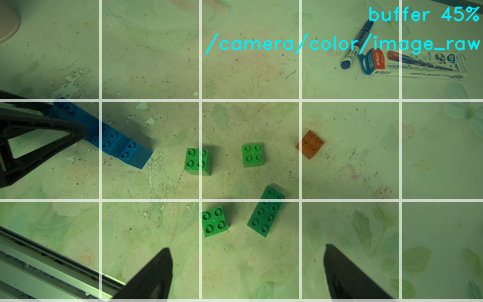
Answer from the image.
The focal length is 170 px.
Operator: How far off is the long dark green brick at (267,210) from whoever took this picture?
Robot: It's 25.1 centimetres away.
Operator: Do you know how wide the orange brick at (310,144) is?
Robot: Something like 3.1 centimetres.
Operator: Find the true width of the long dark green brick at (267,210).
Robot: I'd put it at 3.2 centimetres.
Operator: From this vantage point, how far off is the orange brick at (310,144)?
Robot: 27.7 centimetres, roughly.
